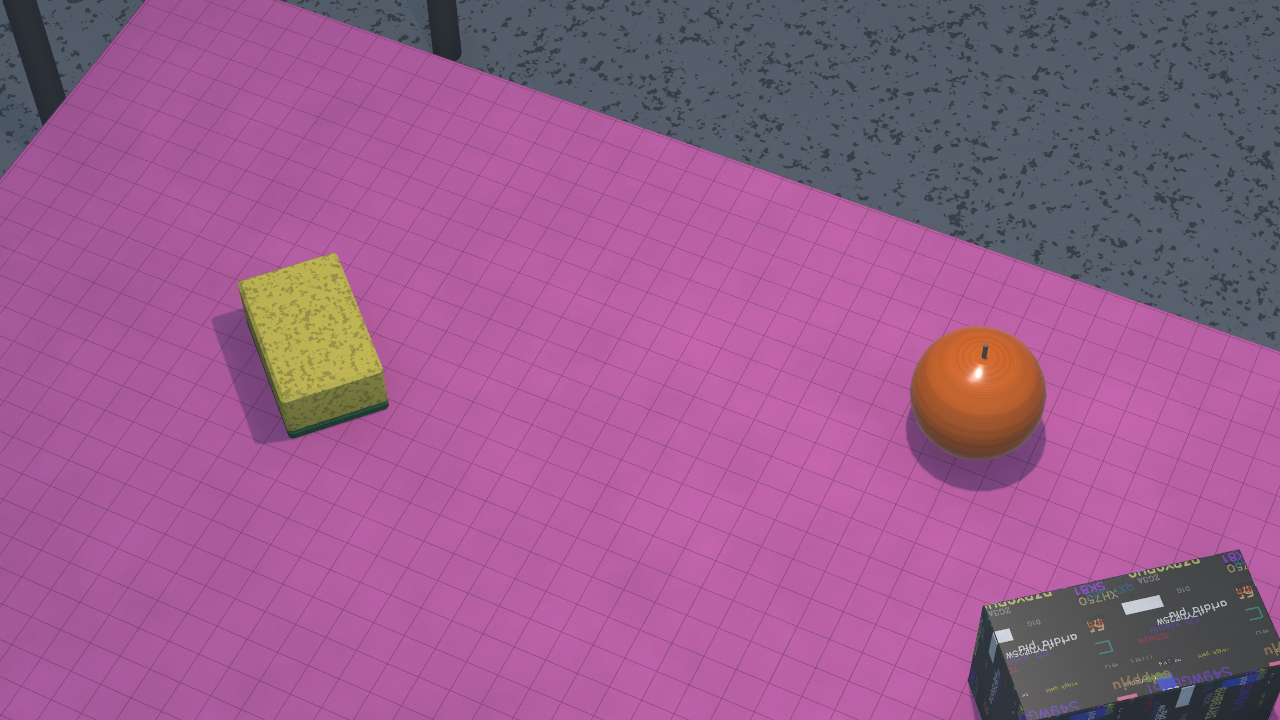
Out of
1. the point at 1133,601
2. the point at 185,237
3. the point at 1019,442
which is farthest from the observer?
the point at 185,237

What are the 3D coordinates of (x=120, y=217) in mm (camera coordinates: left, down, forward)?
(296, -81, 1402)

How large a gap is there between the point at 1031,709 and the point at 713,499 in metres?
0.229

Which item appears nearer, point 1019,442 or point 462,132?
point 1019,442

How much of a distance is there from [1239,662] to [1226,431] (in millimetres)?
198

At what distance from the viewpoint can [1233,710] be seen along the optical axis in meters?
1.166

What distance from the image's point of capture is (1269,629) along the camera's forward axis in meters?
1.149

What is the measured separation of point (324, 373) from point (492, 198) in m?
0.172

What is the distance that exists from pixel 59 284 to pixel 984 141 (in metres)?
1.181

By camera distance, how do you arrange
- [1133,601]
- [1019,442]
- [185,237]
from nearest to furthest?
[1133,601]
[1019,442]
[185,237]

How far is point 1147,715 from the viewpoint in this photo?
114.7cm

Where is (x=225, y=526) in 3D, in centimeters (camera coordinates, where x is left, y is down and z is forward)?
(21.6, 8.7, 128.0)

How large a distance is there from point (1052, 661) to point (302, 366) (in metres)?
0.422

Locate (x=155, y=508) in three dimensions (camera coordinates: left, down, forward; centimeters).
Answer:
(25.4, 7.8, 128.7)

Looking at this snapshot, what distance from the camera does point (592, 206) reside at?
1.402m

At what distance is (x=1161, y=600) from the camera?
3.803 ft

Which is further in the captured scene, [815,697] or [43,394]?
[43,394]

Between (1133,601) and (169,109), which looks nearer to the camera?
(1133,601)

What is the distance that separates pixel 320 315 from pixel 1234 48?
1.359m

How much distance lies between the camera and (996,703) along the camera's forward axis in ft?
3.844

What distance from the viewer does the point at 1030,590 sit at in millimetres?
1251

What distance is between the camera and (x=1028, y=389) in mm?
1256

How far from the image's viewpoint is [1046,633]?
1.150m
